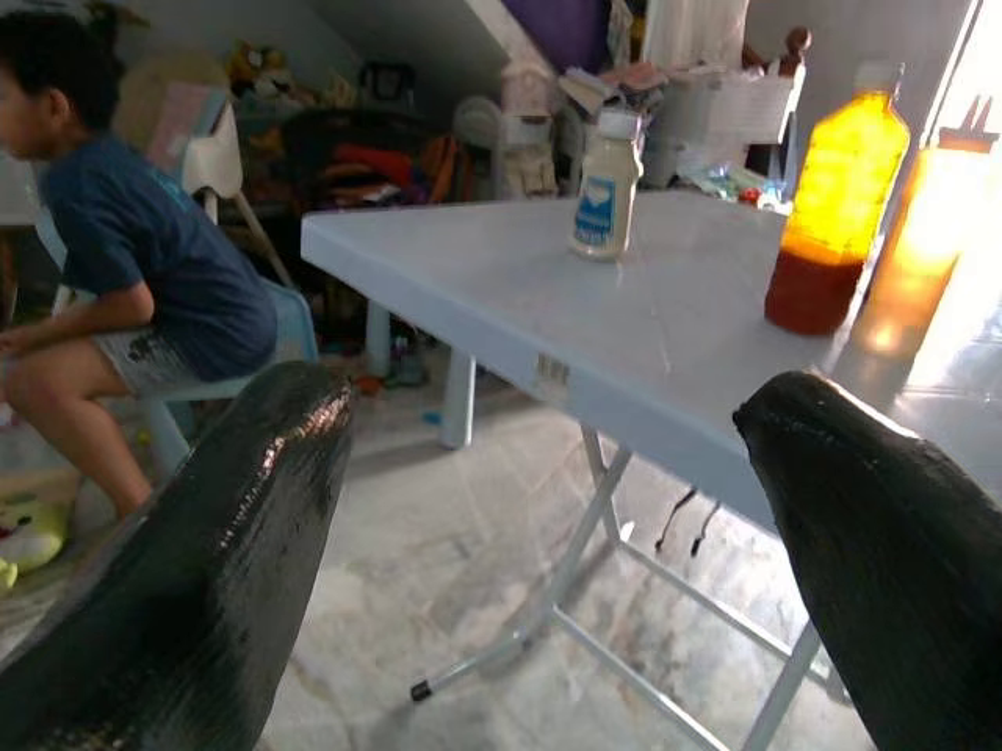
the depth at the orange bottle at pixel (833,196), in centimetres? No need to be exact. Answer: Around 47 centimeters
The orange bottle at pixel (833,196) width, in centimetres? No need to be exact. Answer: Around 6 centimeters
